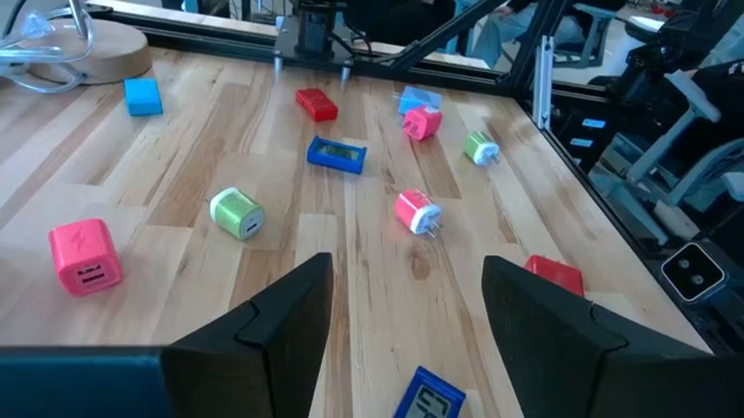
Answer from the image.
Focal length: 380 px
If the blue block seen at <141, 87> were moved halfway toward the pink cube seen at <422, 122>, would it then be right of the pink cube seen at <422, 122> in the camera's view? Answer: no
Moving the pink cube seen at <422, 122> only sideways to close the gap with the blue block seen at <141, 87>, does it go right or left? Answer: left
